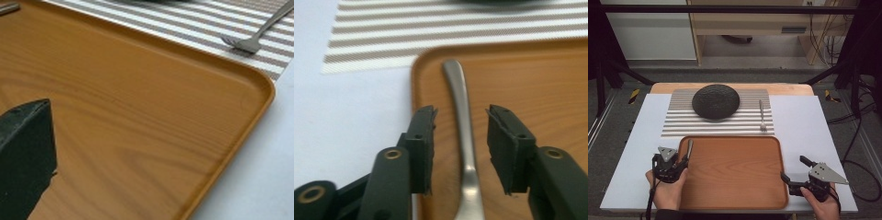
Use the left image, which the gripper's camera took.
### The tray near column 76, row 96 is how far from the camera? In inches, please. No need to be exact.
9

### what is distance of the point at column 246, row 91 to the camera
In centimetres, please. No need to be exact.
24

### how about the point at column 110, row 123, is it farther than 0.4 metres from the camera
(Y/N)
N

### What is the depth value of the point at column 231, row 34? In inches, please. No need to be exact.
12

